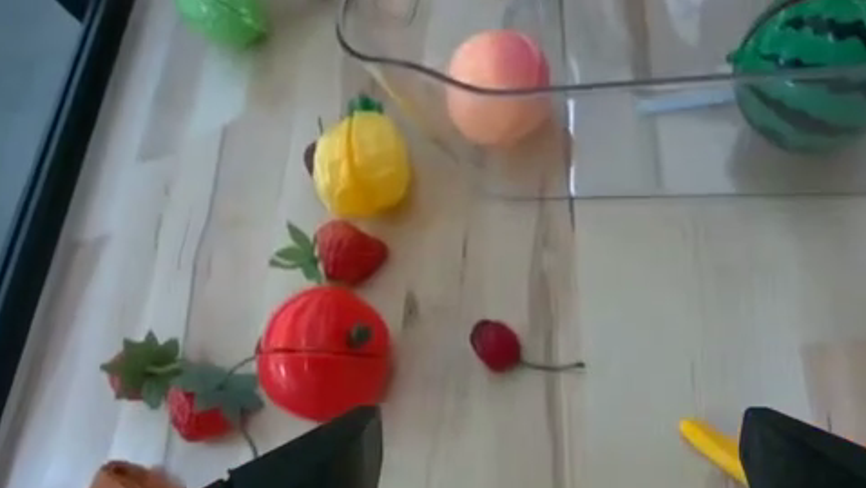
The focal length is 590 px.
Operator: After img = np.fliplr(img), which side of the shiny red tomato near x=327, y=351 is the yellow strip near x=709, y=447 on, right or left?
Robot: left
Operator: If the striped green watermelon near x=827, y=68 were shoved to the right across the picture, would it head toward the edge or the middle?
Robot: the edge
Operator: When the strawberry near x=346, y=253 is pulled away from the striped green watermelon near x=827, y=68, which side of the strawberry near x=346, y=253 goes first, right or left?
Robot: left
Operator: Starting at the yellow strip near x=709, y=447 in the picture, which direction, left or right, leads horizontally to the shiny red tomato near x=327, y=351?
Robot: left
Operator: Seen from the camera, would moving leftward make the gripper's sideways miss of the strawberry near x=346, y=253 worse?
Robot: no
